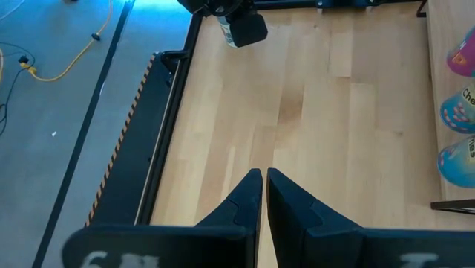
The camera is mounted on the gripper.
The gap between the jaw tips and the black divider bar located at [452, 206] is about 39.0 cm.
